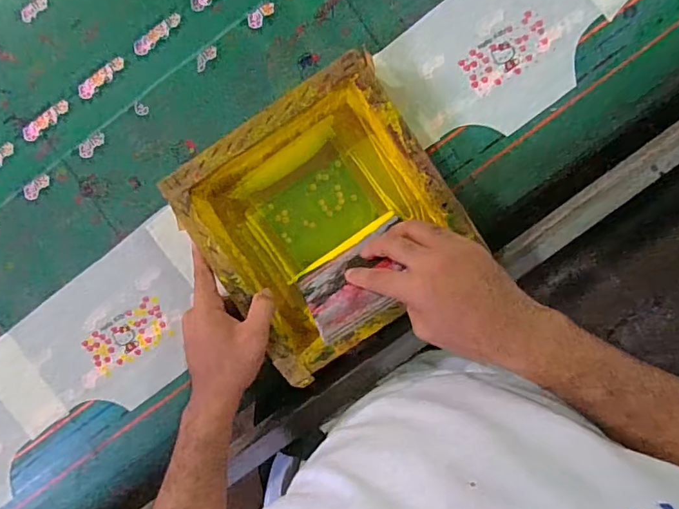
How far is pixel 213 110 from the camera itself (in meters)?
0.508

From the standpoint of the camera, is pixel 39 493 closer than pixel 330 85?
No

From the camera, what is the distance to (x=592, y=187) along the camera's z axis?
1.729 feet

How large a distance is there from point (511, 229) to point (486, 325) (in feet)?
0.615

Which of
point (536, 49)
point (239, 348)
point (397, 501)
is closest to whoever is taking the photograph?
point (397, 501)

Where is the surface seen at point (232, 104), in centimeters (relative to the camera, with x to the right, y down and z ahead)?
(-11.6, -16.5, 50.9)

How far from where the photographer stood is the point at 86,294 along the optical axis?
522 mm

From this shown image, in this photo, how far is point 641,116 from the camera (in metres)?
0.510

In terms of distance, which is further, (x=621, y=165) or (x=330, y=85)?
(x=621, y=165)

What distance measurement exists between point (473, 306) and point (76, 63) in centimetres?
48.1

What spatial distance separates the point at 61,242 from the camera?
0.522 m

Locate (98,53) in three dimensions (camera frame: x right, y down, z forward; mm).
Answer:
(-263, -221, 504)

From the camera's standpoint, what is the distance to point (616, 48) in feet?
1.646

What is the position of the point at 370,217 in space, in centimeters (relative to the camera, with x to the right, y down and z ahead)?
(3.2, -4.1, 51.4)

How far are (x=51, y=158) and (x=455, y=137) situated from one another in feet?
1.444

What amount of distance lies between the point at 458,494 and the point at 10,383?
499 millimetres

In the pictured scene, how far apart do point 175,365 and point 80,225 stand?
0.616 ft

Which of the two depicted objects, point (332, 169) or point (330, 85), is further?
point (332, 169)

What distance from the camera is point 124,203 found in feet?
1.696

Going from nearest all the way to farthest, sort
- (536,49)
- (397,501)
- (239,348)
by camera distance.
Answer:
1. (397,501)
2. (239,348)
3. (536,49)

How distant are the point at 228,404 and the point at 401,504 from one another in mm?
203

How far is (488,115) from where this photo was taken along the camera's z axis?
1.668 feet

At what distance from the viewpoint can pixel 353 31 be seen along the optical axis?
19.85 inches
